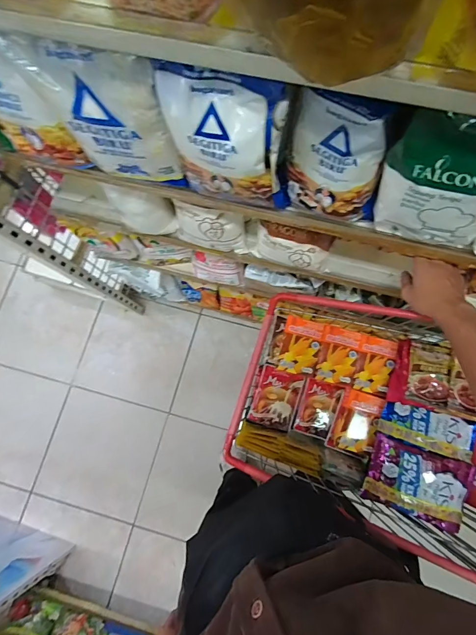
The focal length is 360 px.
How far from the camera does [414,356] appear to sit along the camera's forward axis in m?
0.724

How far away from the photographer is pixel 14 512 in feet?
4.660

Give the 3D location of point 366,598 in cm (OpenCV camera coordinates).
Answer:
(11.1, 24.2, 29.5)

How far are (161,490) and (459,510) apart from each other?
1045 mm

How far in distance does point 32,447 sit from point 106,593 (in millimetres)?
610

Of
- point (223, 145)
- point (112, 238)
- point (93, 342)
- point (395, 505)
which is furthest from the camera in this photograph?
point (93, 342)

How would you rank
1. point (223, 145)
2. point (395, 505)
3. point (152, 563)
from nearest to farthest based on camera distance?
point (223, 145), point (395, 505), point (152, 563)

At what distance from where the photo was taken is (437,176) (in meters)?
0.362

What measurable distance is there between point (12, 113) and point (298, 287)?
614 millimetres

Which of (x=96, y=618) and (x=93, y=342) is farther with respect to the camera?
(x=93, y=342)

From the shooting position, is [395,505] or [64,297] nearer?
[395,505]

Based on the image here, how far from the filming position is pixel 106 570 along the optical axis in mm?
1324

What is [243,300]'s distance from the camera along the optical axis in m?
1.233

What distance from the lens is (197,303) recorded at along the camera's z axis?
4.302 feet

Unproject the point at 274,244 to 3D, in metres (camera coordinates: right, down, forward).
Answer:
(0.072, -0.138, 0.670)

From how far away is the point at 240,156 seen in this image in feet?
1.345

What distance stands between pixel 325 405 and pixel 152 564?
3.293 ft

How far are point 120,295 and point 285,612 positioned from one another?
1.162 metres

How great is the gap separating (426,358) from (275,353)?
0.325 m

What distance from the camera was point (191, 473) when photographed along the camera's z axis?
1377mm

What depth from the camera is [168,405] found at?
4.670 feet

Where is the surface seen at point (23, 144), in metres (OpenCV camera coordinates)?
(-0.308, -0.251, 0.551)

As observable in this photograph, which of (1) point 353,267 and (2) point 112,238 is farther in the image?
(2) point 112,238
